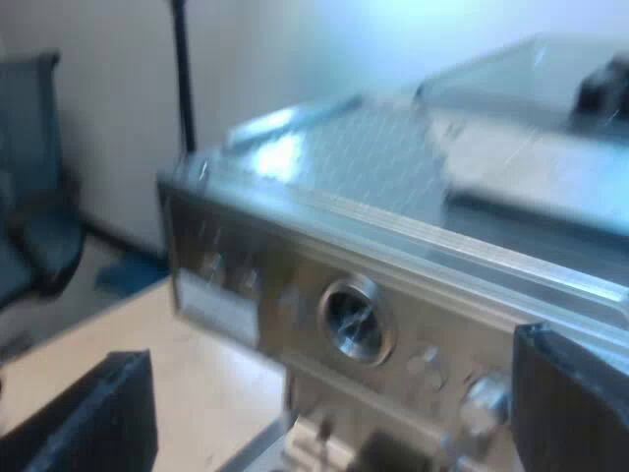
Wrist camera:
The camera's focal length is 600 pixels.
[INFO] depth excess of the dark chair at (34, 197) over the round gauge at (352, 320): 110.6 centimetres
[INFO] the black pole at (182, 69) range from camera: 120.5 centimetres
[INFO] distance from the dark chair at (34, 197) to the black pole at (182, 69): 49.7 centimetres
